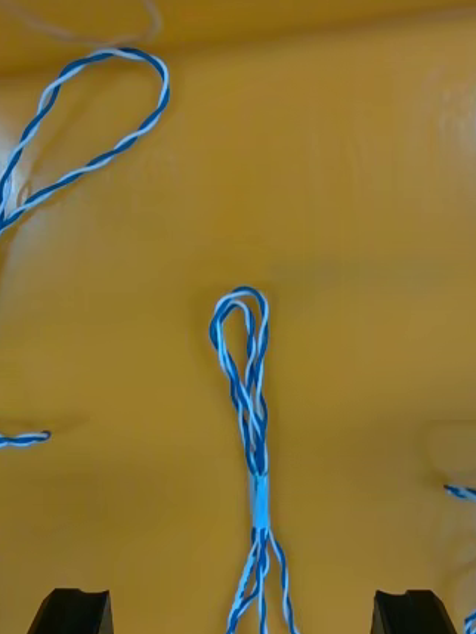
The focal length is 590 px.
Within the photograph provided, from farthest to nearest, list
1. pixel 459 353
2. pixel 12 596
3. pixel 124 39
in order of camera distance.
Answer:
pixel 12 596 → pixel 459 353 → pixel 124 39

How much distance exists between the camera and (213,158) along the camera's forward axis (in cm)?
15.7

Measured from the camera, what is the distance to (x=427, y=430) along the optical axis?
0.174 metres

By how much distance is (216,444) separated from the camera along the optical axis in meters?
0.177

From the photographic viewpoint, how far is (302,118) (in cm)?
15.4

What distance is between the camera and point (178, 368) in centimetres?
17.1

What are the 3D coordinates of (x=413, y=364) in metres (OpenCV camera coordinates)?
(0.051, 0.014, 0.170)

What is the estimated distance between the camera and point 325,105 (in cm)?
15.3

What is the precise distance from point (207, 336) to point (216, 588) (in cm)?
8.7

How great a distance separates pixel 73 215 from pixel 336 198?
0.236 feet

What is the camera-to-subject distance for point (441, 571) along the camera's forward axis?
0.186 metres

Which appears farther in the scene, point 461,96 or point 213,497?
point 213,497

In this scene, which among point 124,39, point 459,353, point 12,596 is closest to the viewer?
point 124,39

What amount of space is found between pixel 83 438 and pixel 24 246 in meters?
0.060

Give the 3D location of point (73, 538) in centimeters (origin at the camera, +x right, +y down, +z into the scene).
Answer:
(-5.3, 7.1, 18.6)

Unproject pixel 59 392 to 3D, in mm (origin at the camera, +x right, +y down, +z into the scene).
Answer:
(-53, 22, 174)

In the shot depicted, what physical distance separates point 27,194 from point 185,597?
136mm

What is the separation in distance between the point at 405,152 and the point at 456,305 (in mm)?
45

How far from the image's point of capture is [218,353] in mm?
167

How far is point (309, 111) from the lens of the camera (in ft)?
0.504

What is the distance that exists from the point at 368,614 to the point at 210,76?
174 millimetres

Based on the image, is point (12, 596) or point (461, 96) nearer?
point (461, 96)

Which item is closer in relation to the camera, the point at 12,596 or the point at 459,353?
the point at 459,353
